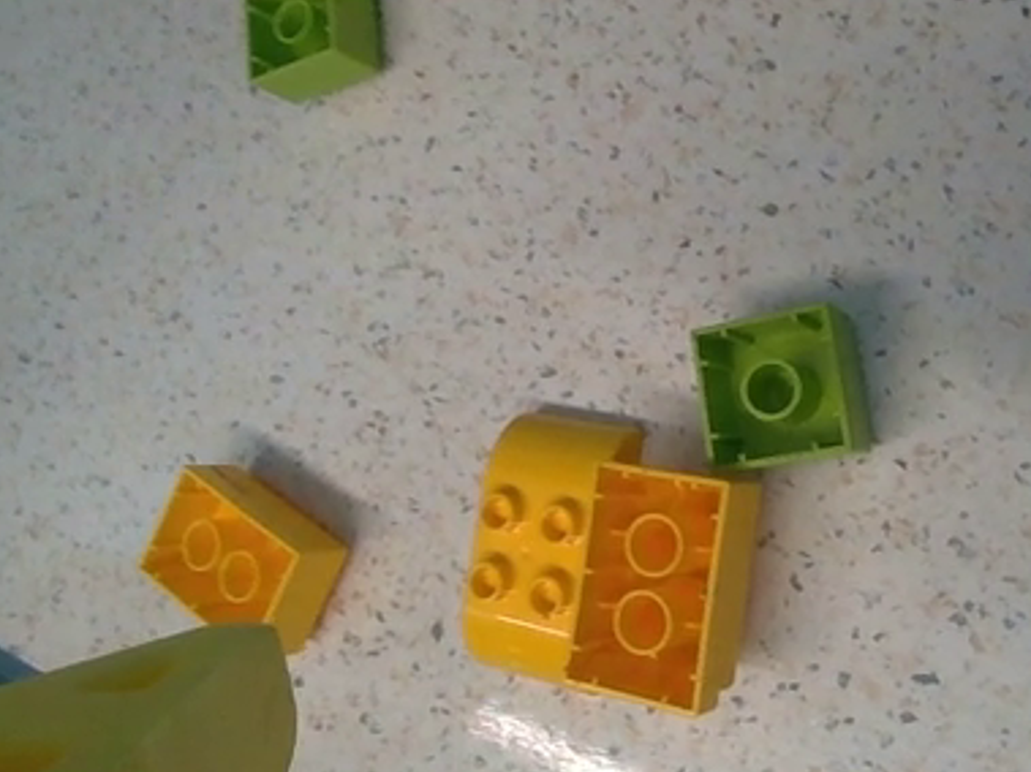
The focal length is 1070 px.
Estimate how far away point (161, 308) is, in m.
0.331
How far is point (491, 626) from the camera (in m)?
0.246
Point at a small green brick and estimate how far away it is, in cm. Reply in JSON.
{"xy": [779, 376], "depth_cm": 23.4}
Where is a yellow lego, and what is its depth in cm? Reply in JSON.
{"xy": [235, 553], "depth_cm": 27.6}
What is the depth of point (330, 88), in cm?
31.2
